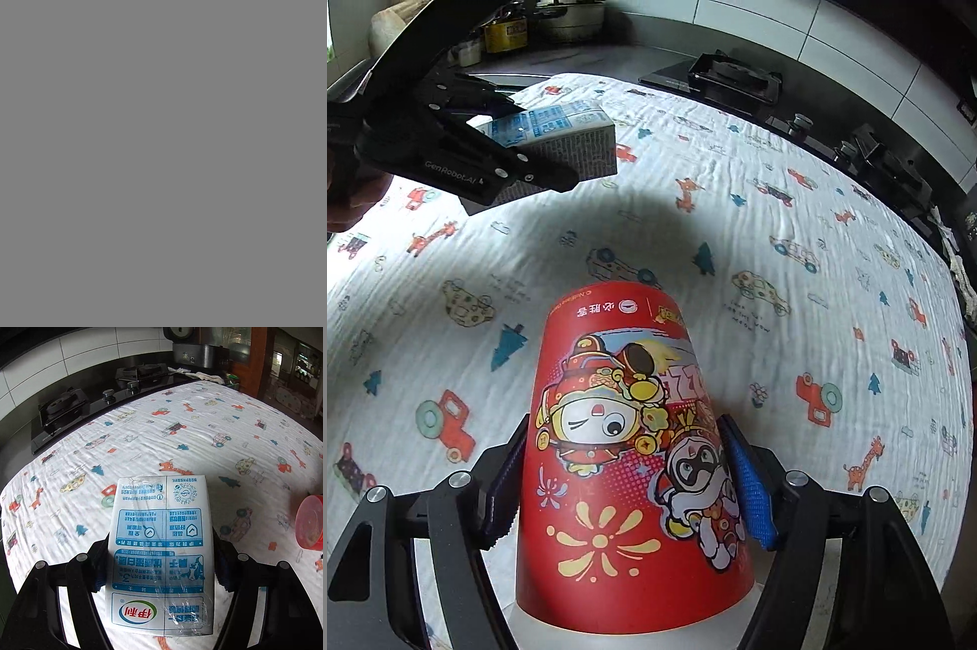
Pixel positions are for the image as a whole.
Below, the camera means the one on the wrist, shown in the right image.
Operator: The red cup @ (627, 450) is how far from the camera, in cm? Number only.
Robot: 7.2
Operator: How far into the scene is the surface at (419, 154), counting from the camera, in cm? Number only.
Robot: 8.8
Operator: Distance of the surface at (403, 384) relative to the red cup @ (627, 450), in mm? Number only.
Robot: 166
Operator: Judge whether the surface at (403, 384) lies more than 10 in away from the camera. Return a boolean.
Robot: false
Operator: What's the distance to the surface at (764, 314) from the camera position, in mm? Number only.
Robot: 212
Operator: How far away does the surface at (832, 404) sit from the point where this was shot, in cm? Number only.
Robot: 18.8
